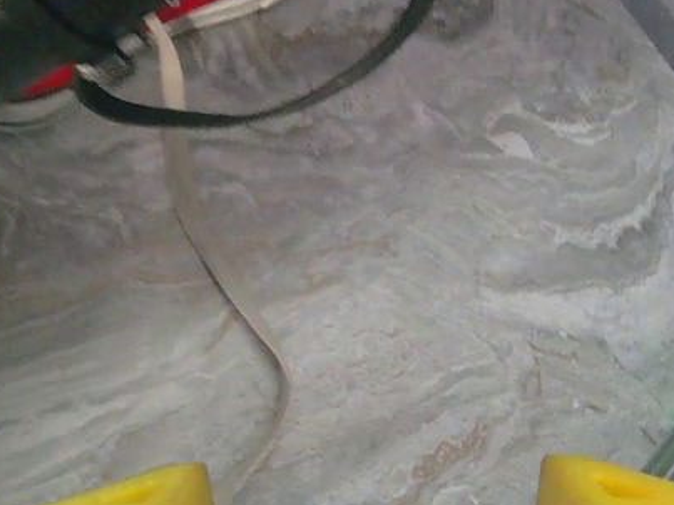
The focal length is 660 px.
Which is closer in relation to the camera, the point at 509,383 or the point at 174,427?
the point at 174,427

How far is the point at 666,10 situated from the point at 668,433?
0.424 metres

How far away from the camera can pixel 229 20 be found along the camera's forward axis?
0.376 m

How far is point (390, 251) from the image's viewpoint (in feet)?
1.179

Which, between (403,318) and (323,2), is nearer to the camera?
(403,318)

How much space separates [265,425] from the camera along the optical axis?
0.296 m

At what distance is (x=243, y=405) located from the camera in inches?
11.60

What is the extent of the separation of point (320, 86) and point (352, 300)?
0.390 ft

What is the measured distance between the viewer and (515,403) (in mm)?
354

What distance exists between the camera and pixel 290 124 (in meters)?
0.365

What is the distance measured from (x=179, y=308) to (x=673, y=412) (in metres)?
0.306

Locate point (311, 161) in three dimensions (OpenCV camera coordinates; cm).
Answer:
(-1.4, -5.0, 36.1)

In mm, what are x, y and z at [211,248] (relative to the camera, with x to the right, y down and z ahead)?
(-60, -2, 316)

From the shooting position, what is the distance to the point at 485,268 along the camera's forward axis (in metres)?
0.382

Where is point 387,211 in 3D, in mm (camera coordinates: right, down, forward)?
(28, -23, 369)

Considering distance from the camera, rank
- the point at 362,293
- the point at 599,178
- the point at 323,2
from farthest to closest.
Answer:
the point at 599,178 > the point at 323,2 > the point at 362,293

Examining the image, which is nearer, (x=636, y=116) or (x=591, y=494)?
(x=591, y=494)

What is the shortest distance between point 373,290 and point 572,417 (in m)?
0.137

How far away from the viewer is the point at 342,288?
1.110 feet

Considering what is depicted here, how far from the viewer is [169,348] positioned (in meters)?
0.292

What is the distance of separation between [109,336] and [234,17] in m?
0.199

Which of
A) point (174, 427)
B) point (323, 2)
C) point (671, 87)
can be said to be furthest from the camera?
point (671, 87)

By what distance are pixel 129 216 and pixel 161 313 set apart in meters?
0.049
